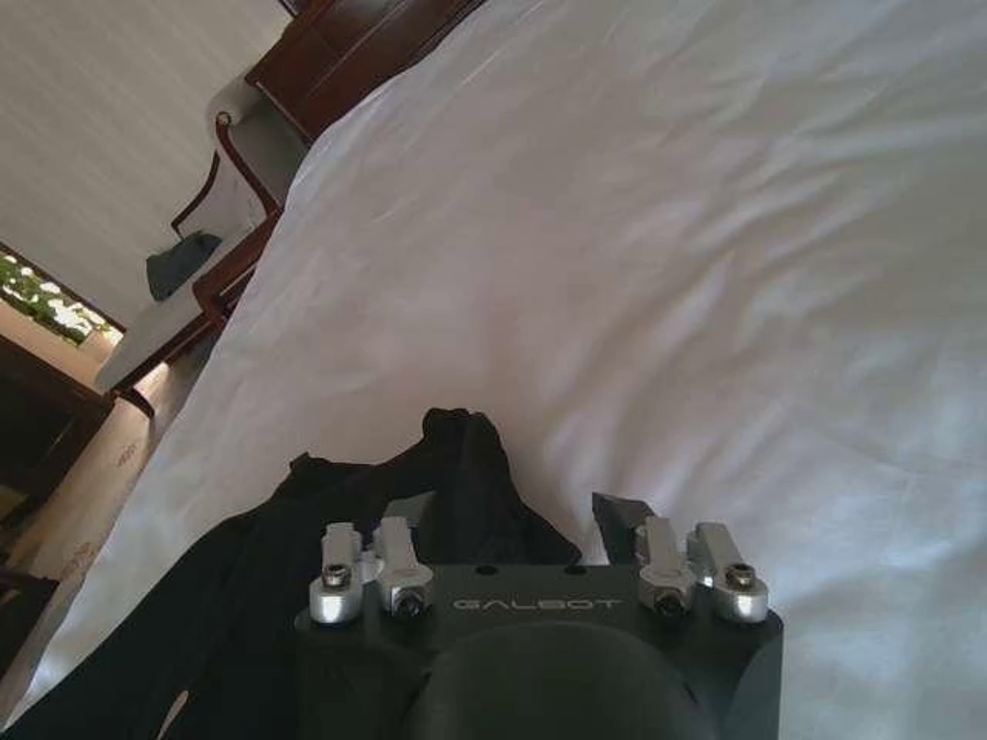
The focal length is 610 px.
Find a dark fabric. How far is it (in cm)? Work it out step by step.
Position in the image: (170, 269)
Opposite edges: (148, 285), (206, 234)
Size in pixels = √((206 - 148)² + (285 - 234)²) = 77 px
True size ≈ 44.1 cm
Distance = focal length × true size / size in pixels = 610 × 44.1 / 77 = 349.4 cm
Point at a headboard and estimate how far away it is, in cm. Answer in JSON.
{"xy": [344, 47], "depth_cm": 256.9}
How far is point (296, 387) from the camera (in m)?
0.52
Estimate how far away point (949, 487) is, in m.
0.18
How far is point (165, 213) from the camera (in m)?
3.51
